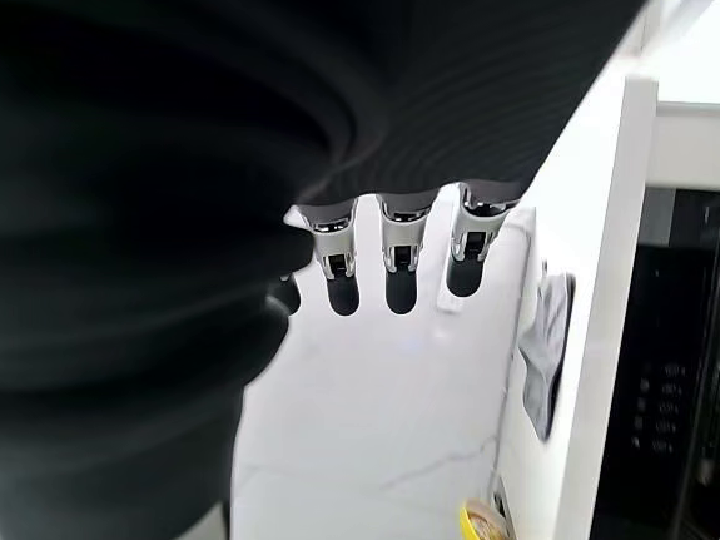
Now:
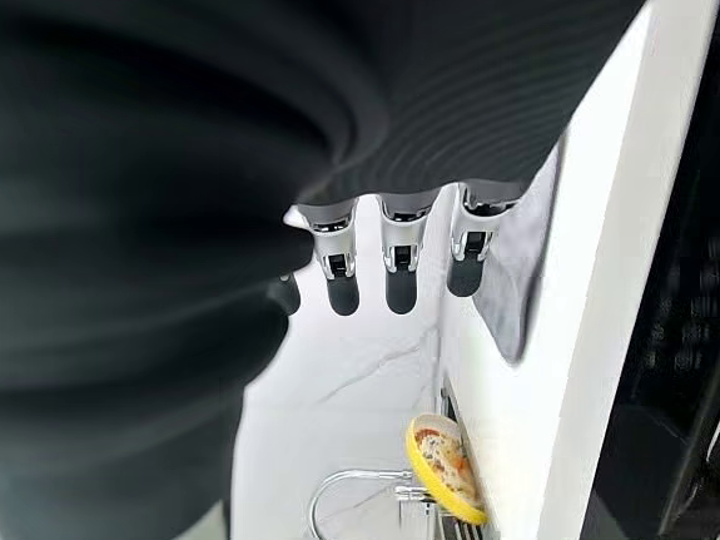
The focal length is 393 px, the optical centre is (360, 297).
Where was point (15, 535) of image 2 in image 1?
on the gripper
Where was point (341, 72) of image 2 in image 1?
on the gripper
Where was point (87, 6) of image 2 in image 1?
on the gripper
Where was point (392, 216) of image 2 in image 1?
on the gripper
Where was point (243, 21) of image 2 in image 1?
on the gripper
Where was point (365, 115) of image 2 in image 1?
on the gripper
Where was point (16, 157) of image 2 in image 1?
on the gripper
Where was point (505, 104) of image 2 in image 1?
on the gripper
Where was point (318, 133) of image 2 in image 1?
on the gripper
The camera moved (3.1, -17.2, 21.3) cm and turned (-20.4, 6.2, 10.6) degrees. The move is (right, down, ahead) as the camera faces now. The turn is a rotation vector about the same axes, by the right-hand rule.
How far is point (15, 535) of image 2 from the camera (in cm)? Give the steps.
Same point in image 1: it moves with the camera, so can't triangulate
Depth ~ 6.1 cm
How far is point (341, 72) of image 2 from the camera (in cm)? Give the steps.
Same point in image 1: it moves with the camera, so can't triangulate
Depth ~ 5.5 cm
